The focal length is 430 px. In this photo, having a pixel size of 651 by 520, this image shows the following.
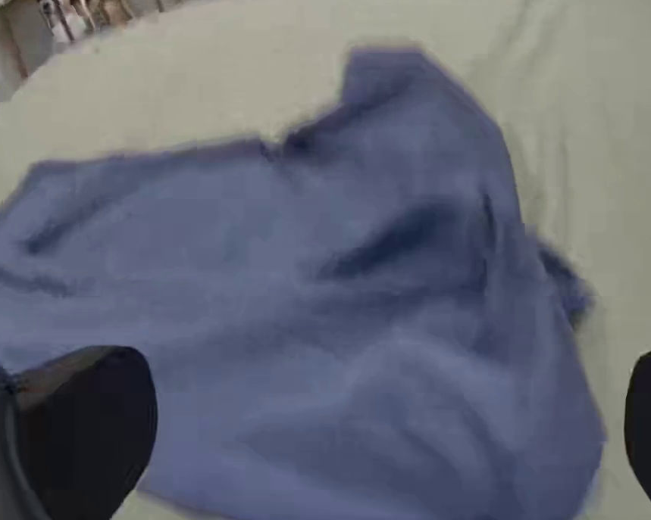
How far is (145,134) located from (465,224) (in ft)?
1.469

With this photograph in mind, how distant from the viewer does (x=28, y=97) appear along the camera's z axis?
939 millimetres

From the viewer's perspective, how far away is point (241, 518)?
8.26 inches

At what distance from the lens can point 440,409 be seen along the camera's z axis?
21.5 cm

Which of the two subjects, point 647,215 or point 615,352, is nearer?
point 615,352

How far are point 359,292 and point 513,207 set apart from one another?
0.381 feet

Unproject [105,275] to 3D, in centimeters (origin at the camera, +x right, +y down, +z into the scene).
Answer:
(-19.9, 2.3, 36.7)

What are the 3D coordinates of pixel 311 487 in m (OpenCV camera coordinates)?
(-0.010, 0.120, 0.210)

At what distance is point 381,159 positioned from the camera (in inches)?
13.39

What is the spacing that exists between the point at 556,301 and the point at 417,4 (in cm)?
58.6

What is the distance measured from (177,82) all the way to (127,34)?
62.8cm

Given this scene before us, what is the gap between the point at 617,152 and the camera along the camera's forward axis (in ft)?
0.955

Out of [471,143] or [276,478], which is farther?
[471,143]

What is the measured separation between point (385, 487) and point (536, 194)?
0.750 feet

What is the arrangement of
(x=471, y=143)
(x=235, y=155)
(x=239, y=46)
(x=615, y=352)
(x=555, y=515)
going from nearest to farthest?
1. (x=555, y=515)
2. (x=615, y=352)
3. (x=471, y=143)
4. (x=235, y=155)
5. (x=239, y=46)

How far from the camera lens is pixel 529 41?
1.426ft

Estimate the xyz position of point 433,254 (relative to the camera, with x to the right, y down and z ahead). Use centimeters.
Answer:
(6.9, -0.2, 27.3)

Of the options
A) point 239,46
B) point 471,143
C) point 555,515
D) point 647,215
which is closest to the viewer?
point 555,515

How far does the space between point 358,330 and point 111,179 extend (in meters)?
0.359

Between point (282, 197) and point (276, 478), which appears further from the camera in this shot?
point (282, 197)

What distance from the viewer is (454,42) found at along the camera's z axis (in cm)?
47.9

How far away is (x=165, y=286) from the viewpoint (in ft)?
1.111

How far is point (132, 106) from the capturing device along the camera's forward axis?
0.620m
